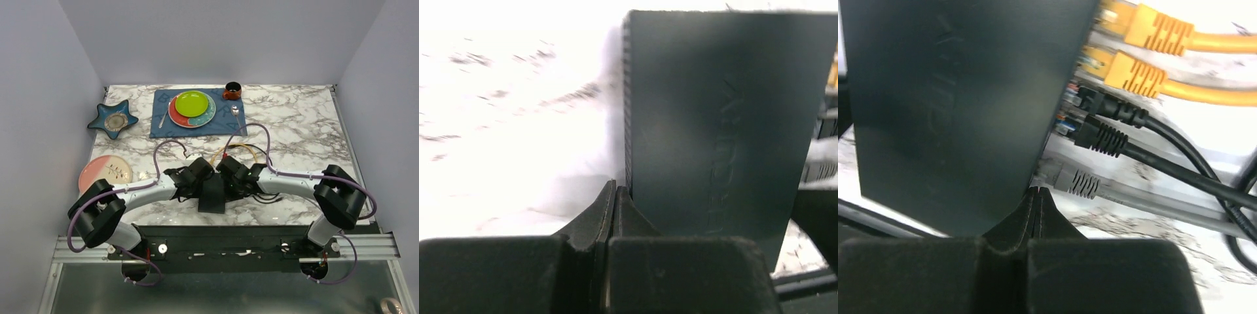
Question: Need the closer of the surface at (489, 210) and the surface at (522, 37) to the camera.
Answer: surface at (522, 37)

Question: At what distance from the camera does the switch near (714, 131) appear in centimeters? Number only.
Answer: 12.5

Question: I need to know which is nearer the camera, the surface at (787, 303) or the surface at (482, 41).
Answer: surface at (482, 41)

